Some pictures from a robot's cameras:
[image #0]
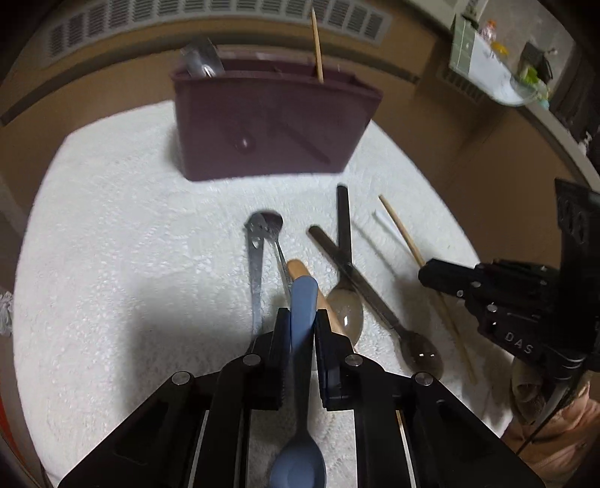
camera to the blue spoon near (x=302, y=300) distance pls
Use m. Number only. 0.119
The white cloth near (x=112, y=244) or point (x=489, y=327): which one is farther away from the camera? white cloth near (x=112, y=244)
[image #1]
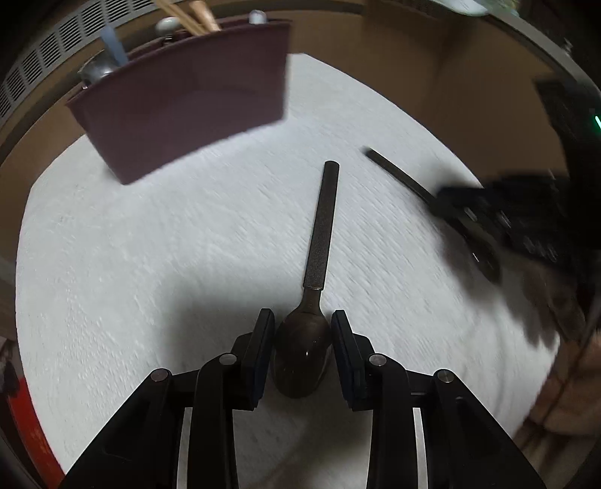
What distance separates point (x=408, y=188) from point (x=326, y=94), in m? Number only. 0.160
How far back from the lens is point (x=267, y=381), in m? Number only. 0.110
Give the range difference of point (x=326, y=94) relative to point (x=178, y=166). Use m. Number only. 0.060
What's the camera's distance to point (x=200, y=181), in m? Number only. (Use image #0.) 0.195
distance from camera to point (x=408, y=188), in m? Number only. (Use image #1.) 0.172
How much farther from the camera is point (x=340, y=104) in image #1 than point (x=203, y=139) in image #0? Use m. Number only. 0.062
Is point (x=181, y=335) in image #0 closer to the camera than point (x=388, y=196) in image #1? Yes.
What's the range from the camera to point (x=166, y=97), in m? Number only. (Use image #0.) 0.257
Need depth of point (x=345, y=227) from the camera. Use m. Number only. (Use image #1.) 0.153
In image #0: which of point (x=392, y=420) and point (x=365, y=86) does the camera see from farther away point (x=365, y=86)
